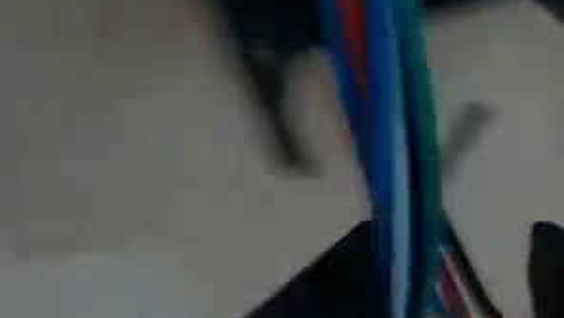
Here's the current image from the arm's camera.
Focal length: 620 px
The spot at pixel (113, 237) is how far from the camera? Roughly is fine. Reply in plain English.
Somewhere near 0.15 metres.

what depth is the spot at pixel (132, 159) at
Roughly is fine. Reply in plain English.
The camera is 0.14 metres from the spot at pixel (132, 159).

please estimate depth for the spot at pixel (465, 273)
Roughly is fine. Reply in plain English.
Estimated at 0.16 metres.

What is the distance between the camera and the spot at pixel (88, 303)? Roughly is fine. Reply in plain English.
0.16 metres or so.

